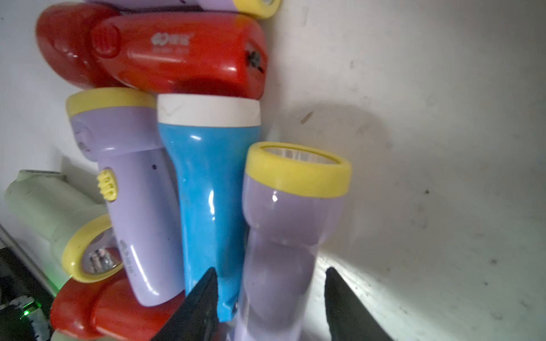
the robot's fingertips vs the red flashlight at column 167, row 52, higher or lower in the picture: lower
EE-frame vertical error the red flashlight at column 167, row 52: up 9.3 centimeters
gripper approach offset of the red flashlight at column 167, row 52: 3.3 centimeters
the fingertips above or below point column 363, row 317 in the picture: above
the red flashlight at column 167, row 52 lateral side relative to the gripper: left
